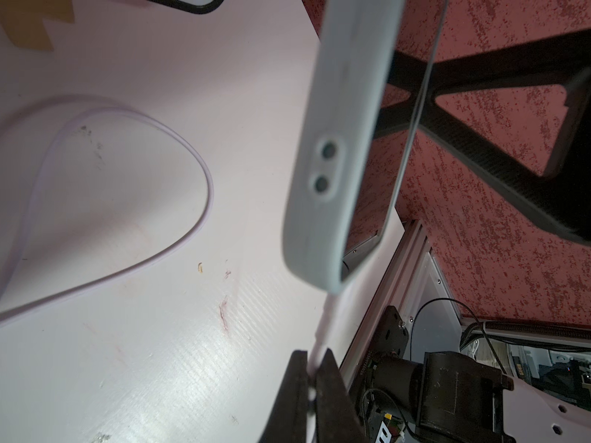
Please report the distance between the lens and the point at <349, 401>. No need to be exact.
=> 3in.
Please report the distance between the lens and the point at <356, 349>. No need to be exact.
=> 13in.
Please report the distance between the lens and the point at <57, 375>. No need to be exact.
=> 6in.
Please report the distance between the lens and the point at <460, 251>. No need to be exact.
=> 20in.
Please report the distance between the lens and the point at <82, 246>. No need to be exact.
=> 7in.
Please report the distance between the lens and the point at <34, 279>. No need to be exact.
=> 6in.
